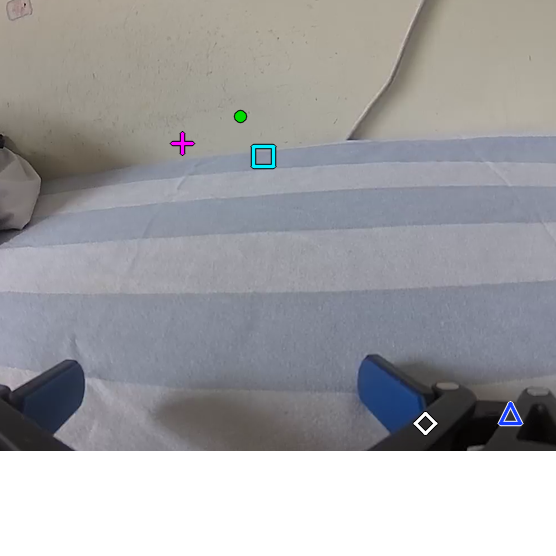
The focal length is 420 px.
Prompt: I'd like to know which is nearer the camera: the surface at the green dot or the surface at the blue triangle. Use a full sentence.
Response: In the depth comparison of the surface at the green dot and the surface at the blue triangle, the closer one is the surface at the blue triangle.

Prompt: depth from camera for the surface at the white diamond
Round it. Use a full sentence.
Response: The surface at the white diamond is at a depth of 0.07 m.

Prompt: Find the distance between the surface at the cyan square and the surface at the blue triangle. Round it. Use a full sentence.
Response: Taking depth into account, the surface at the cyan square and the surface at the blue triangle are 0.35 m apart.

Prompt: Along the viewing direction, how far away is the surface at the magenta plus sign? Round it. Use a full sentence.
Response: From where the picture was taken, the surface at the magenta plus sign is about 0.46 m away.

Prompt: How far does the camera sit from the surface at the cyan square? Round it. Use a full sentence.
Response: The surface at the cyan square appears at a camera distance of 0.40 m.

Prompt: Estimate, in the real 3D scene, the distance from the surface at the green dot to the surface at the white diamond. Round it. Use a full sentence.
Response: The direct distance between the surface at the green dot and the surface at the white diamond works out to 0.40 m.

